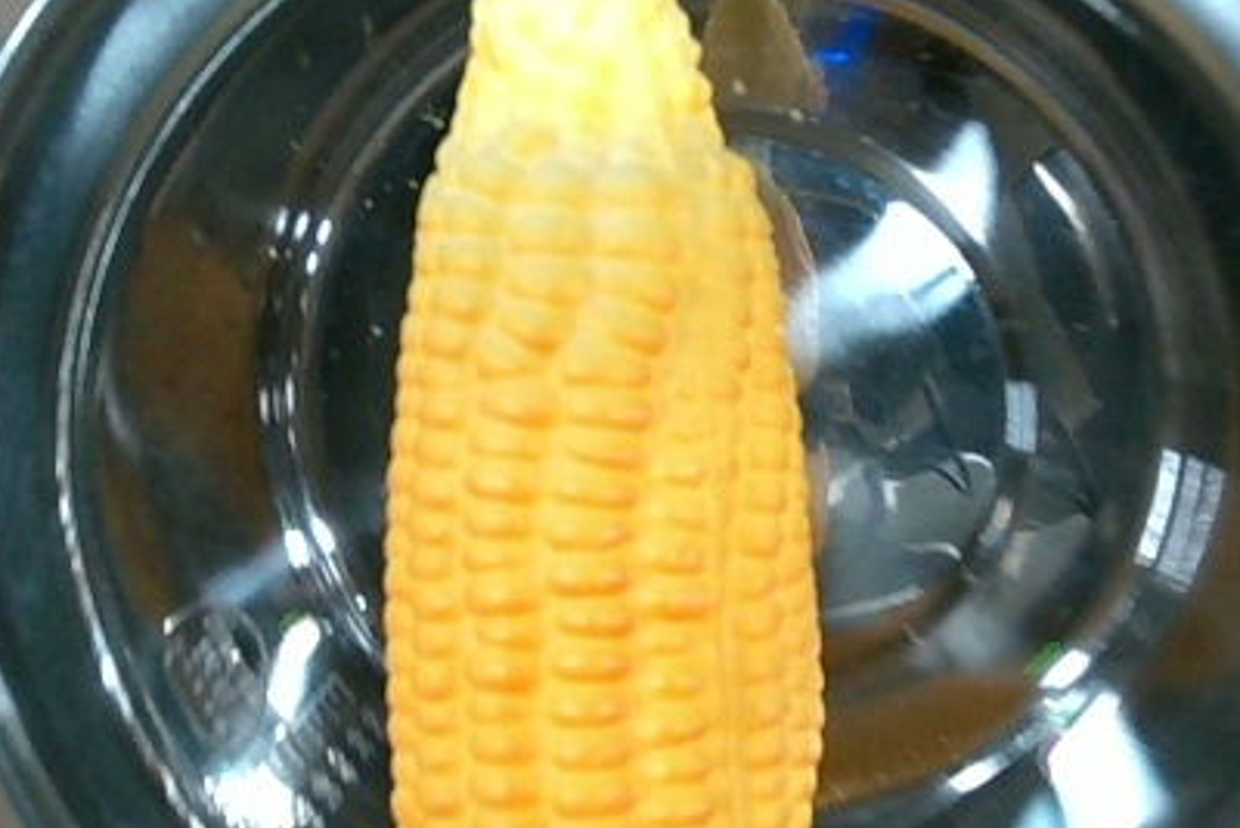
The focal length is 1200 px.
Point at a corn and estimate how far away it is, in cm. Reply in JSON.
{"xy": [602, 575], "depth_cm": 11.5}
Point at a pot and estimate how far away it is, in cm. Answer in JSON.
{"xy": [1198, 454], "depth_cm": 20.9}
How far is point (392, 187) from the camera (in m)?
0.218
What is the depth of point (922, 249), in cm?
23.4
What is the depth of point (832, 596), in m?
0.250
